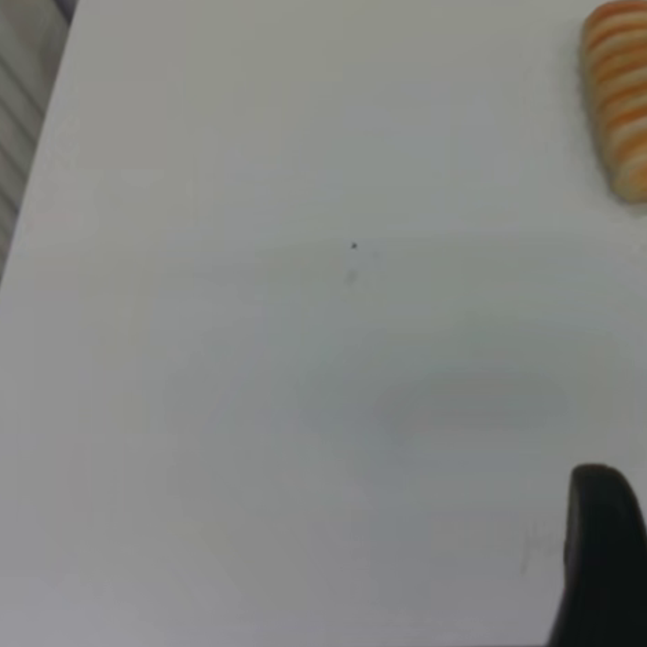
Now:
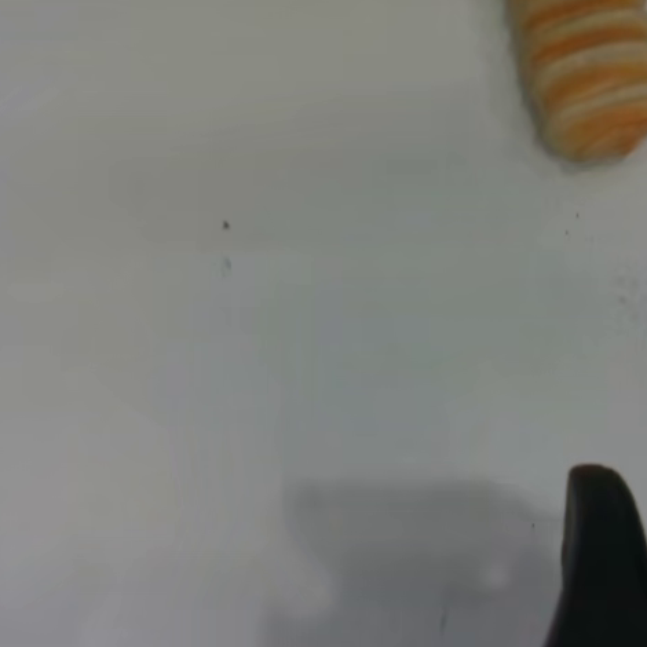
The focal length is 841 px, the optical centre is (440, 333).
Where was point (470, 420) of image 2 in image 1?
[549, 399]
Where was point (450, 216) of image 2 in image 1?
[536, 244]
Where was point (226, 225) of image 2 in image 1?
[354, 245]
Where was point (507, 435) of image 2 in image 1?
[581, 413]
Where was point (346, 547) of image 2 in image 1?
[438, 496]
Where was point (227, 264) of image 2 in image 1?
[353, 271]
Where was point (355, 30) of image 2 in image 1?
[465, 113]
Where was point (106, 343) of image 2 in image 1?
[250, 325]
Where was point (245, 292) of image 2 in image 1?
[365, 292]
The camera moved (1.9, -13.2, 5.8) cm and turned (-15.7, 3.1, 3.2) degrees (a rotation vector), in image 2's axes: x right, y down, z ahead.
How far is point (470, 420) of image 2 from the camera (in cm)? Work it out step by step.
In image 1: (549, 399)
Lens distortion: small
With the camera's turn undone = (549, 399) rotated by (15.7, -3.1, -3.2) degrees = (501, 162)
Parallax in y = 162 - 420 = -258 px
Pixels from centre = 162 - 333 = -171 px
Depth = (focal length * move down - pixels from centre * move ahead) / parallax = (841 * (-13.2) - (-171) * 5.8) / (-258) = (-11101.2 - (-991.8)) / (-258) = -10109.4 / (-258) = 39.2 cm
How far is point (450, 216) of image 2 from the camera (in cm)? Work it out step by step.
In image 1: (536, 244)
Lens distortion: small
With the camera's turn undone = (536, 244) rotated by (15.7, -3.1, -3.2) degrees = (483, -6)
Parallax in y = -6 - 216 = -222 px
Pixels from centre = -6 - 333 = -339 px
Depth = (focal length * move down - pixels from centre * move ahead) / parallax = (841 * (-13.2) - (-339) * 5.8) / (-222) = (-11101.2 - (-1966.2)) / (-222) = -9135 / (-222) = 41.1 cm
